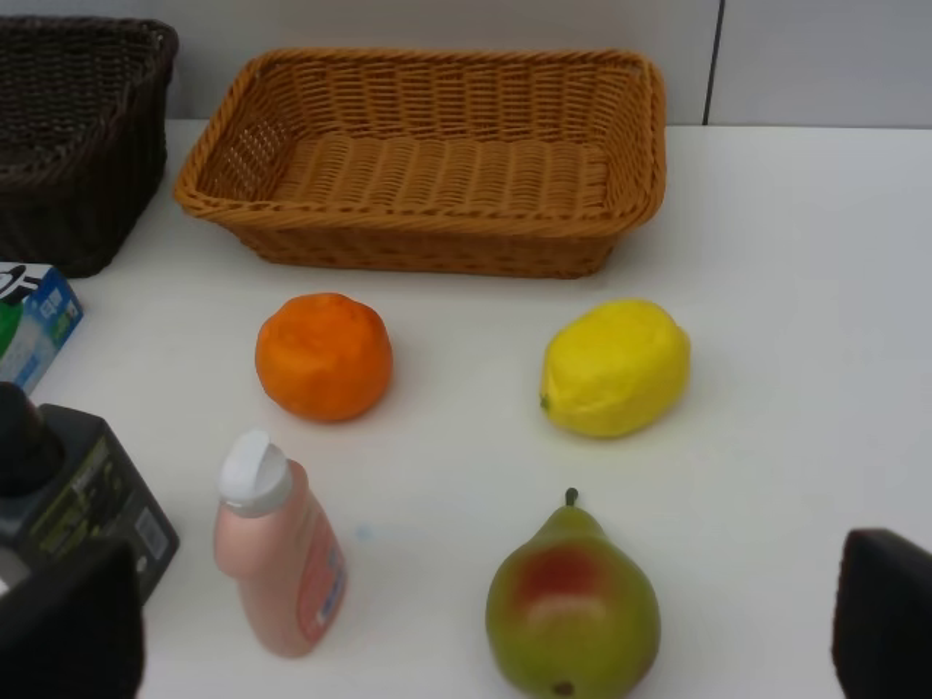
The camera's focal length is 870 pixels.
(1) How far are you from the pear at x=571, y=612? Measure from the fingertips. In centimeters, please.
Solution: Approximately 23.1 cm
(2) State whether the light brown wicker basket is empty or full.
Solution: Empty.
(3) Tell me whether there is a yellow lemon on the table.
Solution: Yes, there is.
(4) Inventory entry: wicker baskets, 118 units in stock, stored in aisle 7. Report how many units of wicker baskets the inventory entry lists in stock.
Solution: The entry lists 118 units in stock.
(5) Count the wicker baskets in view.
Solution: Two.
